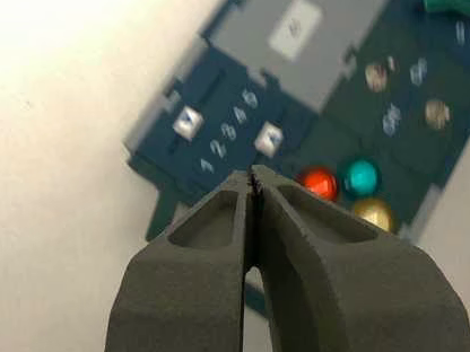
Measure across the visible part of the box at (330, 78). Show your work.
Physical size ~ 22.1 cm
Endpoints: (221, 2), (455, 165)
Size in the image = sqrt((455 - 221)**2 + (165 - 2)**2) = 285 px
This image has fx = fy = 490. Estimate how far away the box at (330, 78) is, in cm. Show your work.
Distance from the camera = focal length * physical size / size in the image = 490 * 22.1 / 285 = 38.0 cm
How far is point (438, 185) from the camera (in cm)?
36.9
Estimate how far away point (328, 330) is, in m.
0.075
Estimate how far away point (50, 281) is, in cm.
41.1
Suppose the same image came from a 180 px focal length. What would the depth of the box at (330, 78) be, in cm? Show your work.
Distance from the camera = focal length * physical size / size in the image = 180 * 22.1 / 285 = 14.0 cm
